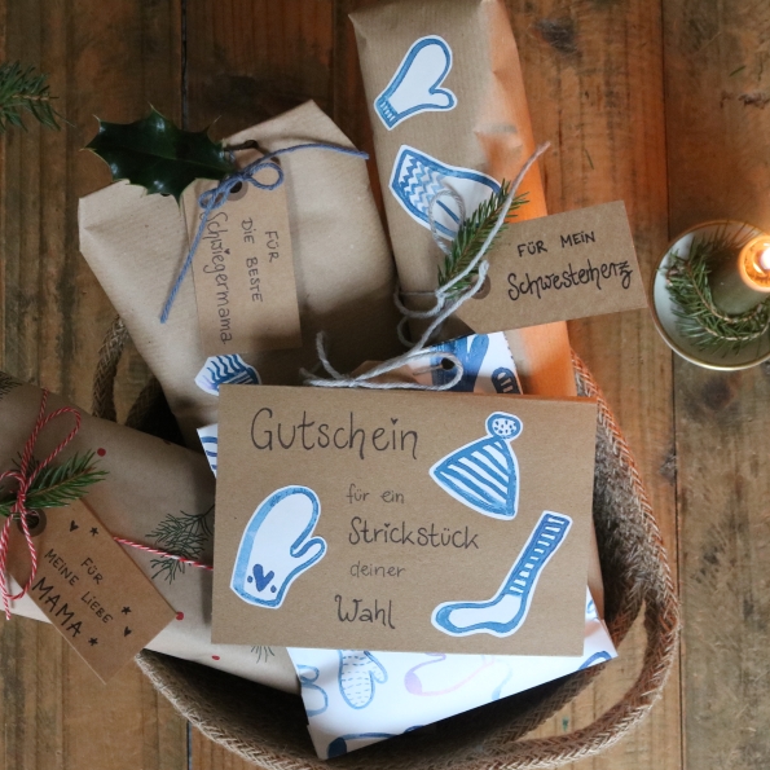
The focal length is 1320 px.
What is the true length of the kraft paper gift card, not its size in pixels? Give it in centimetres.

16.3 centimeters

Quick one: depth of the kraft paper gift card? Give it in centimetres.

58.0 centimeters

What is the maximum extent of the twine bow seen at (x=434, y=313)? Give it in centimetres.

13.3 centimeters

